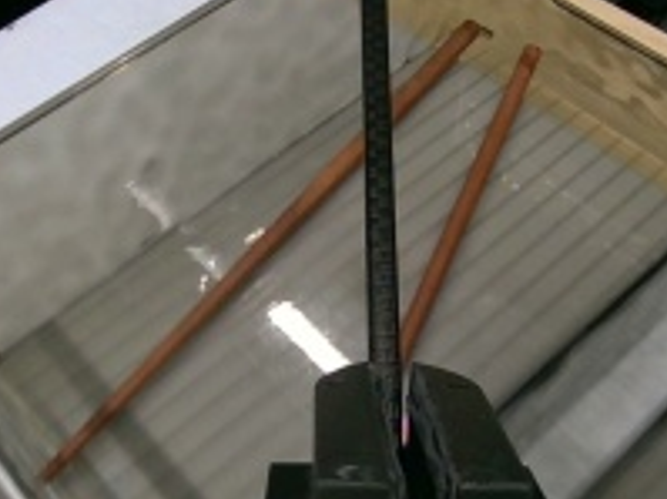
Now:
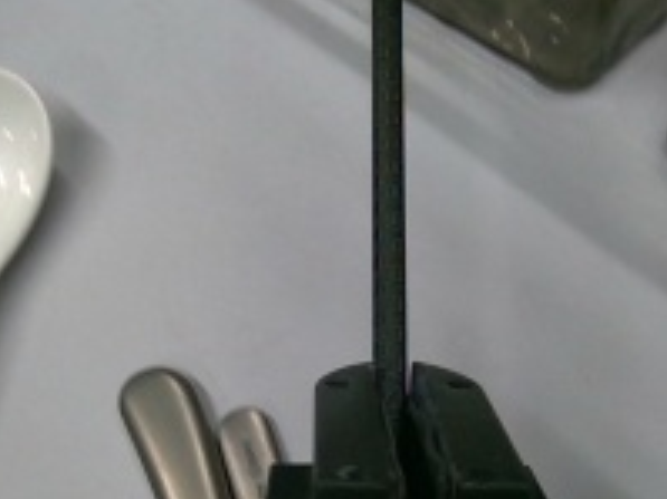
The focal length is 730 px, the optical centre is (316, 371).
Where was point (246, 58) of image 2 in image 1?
out of view
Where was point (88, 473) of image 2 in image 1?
out of view
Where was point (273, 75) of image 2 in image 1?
out of view
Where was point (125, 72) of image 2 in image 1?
out of view
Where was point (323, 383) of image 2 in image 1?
on the gripper
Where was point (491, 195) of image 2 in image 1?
out of view
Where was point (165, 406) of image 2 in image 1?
out of view
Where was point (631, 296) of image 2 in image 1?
out of view
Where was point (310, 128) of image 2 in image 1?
out of view
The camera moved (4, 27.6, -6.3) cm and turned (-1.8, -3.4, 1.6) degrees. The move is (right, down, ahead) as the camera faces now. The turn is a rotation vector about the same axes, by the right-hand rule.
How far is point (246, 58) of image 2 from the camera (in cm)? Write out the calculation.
Same point in image 1: out of view, so can't triangulate
Estimated depth ≈ 21.9 cm
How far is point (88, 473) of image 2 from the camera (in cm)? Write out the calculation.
Same point in image 1: out of view, so can't triangulate
Estimated depth ≈ 16.9 cm
